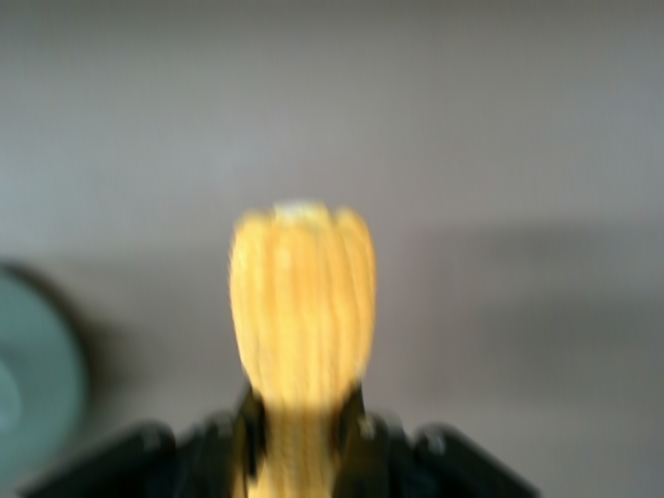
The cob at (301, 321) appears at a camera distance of 12.4 centimetres.
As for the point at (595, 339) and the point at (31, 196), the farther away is the point at (31, 196).
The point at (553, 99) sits 33.6 centimetres from the camera.
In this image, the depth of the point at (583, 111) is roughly 33.3 centimetres.
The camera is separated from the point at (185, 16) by 38.0 centimetres.
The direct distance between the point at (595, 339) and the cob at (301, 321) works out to 34.6 centimetres.
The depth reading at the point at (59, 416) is 41.6 centimetres.
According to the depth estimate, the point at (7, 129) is 43.5 centimetres from the camera.
